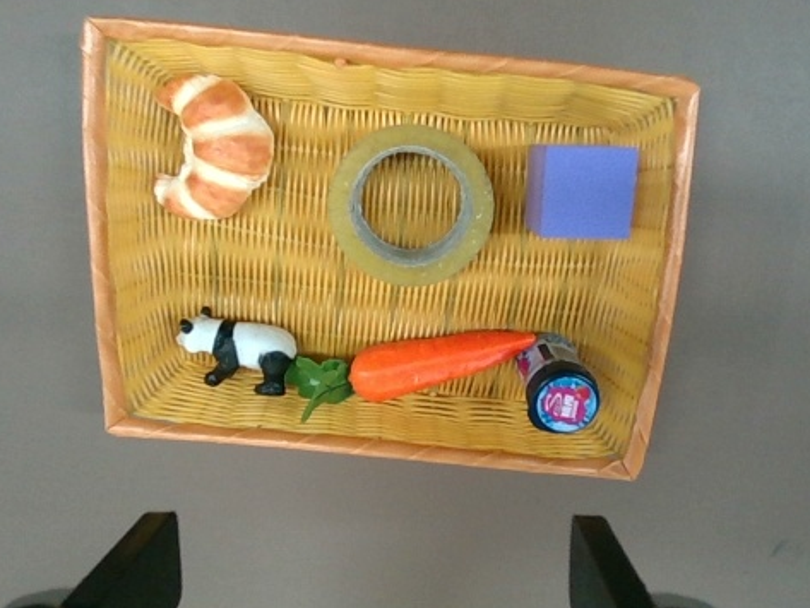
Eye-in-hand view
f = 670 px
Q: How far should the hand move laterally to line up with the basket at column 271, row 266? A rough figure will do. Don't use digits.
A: left one hundred two millimetres
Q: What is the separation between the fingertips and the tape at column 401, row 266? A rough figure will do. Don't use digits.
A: three hundred ten millimetres
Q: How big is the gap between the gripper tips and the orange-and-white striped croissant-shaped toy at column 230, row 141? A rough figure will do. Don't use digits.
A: three hundred forty-two millimetres
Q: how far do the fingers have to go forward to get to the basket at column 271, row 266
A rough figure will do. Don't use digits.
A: three hundred fifty-two millimetres
